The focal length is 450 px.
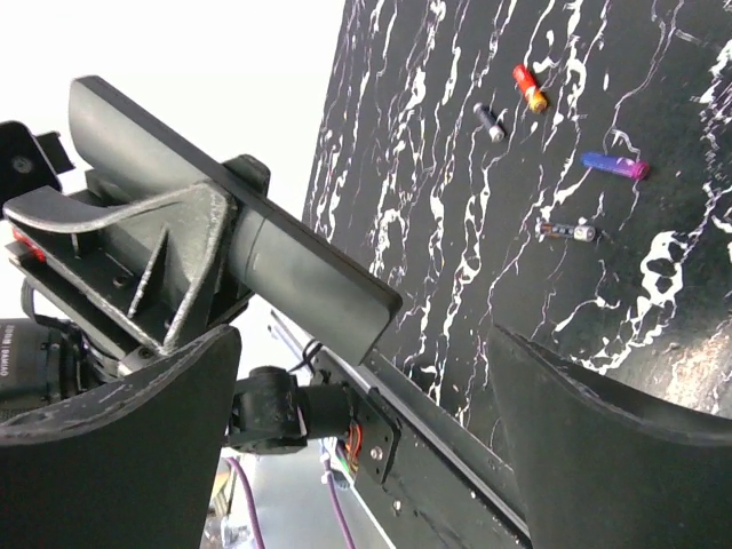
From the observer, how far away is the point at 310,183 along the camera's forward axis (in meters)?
0.700

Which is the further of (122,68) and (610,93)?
(122,68)

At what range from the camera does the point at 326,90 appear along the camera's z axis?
0.675m

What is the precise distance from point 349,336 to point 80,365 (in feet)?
0.619

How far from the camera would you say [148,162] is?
0.166m

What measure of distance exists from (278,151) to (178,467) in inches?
25.48

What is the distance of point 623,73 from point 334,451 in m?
0.502

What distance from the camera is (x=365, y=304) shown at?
0.495 feet

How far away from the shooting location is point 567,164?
0.323m

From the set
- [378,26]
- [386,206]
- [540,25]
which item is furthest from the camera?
[378,26]

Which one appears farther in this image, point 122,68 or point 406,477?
point 122,68

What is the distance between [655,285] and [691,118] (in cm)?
9.9

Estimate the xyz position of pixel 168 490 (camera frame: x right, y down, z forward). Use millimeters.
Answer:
(-44, 45, 96)

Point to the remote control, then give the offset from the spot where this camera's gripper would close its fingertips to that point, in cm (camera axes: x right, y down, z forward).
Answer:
(263, 246), offset (-3.6, -3.1, 1.0)

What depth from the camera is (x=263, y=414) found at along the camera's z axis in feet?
1.485

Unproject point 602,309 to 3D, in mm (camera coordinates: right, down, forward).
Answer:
(153, 20, 295)

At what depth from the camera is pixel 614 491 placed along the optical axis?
0.073 m

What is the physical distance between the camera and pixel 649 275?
0.271 meters
